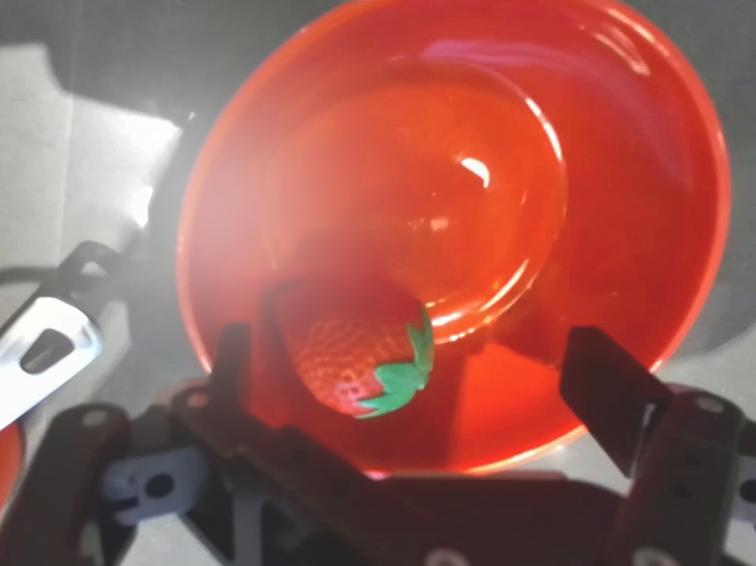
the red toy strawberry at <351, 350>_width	46 millimeters
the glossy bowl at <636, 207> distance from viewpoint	171 millimeters
